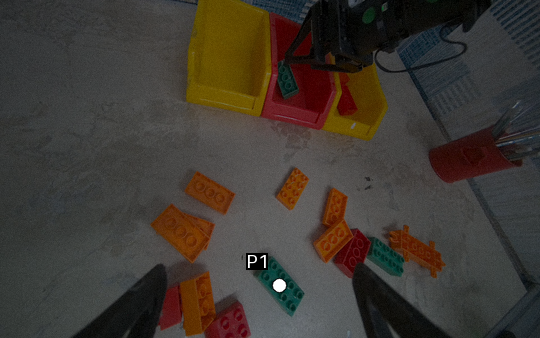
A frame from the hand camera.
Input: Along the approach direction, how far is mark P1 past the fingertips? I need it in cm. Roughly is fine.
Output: That'd be 9cm.
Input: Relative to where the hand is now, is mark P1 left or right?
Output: For mark P1, it's right.
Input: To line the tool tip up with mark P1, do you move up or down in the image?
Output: Nudge it down.
